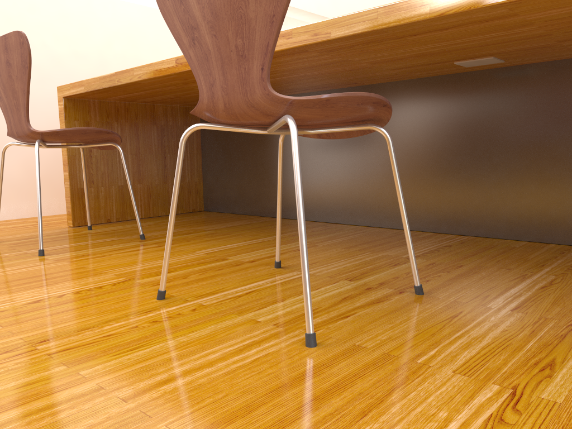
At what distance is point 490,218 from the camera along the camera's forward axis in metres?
1.67

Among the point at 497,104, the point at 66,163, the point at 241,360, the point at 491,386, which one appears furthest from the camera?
the point at 66,163

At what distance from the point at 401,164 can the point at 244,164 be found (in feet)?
2.83

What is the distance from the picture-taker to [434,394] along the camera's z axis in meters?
0.61

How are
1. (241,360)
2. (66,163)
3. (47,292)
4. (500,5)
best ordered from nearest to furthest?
(241,360), (500,5), (47,292), (66,163)

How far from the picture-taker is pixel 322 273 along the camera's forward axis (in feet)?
4.06

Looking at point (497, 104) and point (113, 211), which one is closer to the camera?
point (497, 104)

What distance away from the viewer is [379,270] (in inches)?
49.3

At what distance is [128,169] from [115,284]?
1.27 metres

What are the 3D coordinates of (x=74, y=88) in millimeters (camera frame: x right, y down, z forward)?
(-864, -514, 2020)

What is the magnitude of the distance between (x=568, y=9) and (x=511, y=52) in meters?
0.42

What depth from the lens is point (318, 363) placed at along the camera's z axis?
707 millimetres

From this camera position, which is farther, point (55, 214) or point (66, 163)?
point (55, 214)

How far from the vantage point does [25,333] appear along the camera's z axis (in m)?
0.86

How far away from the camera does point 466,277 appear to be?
1.17 m

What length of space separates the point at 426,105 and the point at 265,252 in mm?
805

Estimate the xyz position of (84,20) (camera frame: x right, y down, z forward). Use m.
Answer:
(-1.11, -1.07, 2.73)

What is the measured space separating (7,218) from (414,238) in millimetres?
2015

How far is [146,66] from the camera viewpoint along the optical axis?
1.66 meters

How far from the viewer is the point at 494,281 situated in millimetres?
1121

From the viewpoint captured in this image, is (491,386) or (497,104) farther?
(497,104)

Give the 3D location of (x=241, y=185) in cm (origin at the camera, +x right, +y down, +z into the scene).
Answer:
(-22, -14, 248)

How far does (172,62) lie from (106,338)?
1007mm
